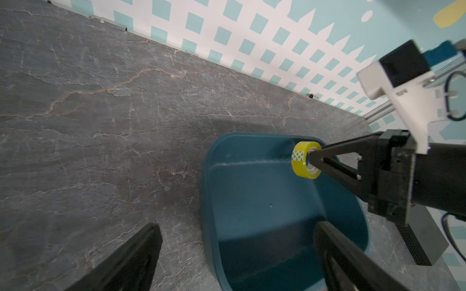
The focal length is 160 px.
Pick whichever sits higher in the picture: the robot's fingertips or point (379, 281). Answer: the robot's fingertips
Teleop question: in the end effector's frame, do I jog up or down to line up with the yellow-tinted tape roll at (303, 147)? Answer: down
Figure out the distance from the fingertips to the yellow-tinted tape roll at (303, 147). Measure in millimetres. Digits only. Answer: 173
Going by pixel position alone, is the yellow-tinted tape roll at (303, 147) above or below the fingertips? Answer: above
